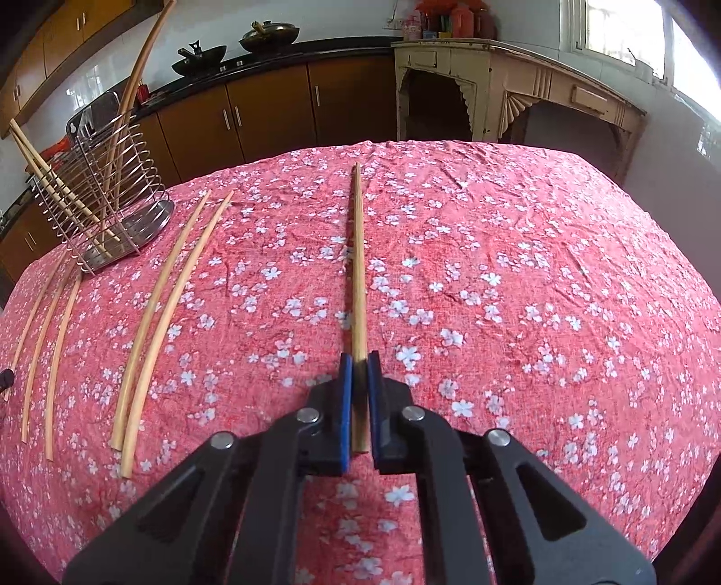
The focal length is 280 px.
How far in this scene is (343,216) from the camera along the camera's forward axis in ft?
0.69

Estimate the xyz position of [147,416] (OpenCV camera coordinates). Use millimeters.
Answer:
(-119, 68, 109)

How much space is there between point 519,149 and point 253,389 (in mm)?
451

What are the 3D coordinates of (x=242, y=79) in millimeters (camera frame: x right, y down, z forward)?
(-511, -936, 856)

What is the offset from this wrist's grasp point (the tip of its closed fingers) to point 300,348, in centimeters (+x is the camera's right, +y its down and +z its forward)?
(-3.1, -0.8, 0.7)

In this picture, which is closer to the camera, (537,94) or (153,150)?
(537,94)

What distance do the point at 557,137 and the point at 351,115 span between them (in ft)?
3.47

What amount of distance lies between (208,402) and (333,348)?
7.2 cm

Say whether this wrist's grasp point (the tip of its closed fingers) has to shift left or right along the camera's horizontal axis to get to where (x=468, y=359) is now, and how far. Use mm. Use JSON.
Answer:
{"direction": "right", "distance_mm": 53}

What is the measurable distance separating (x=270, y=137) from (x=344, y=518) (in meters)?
1.39

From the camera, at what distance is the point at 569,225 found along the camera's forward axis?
0.663 ft

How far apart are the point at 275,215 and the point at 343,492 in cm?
20.3

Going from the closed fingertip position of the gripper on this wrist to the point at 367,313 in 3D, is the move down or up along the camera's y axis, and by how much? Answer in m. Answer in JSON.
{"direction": "up", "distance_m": 0.026}

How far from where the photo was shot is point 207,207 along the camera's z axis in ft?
0.79

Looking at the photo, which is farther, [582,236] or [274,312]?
[582,236]

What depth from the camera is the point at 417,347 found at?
13.4cm

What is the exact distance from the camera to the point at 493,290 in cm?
15.4

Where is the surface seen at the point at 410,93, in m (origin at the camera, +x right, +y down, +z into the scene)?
(0.229, -0.893, 0.987)

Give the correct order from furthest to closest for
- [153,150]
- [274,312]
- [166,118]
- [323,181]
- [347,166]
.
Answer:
1. [153,150]
2. [166,118]
3. [347,166]
4. [323,181]
5. [274,312]

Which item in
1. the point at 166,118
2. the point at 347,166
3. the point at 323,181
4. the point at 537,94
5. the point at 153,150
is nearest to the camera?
the point at 323,181

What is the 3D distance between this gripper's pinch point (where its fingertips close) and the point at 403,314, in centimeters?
3.9

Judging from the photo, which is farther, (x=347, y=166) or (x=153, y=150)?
(x=153, y=150)

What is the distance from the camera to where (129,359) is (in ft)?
0.41

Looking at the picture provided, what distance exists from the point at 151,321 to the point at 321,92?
1257 millimetres

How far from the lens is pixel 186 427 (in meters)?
0.11

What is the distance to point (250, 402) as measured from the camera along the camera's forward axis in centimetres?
11.8

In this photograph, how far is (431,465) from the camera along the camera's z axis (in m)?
0.05
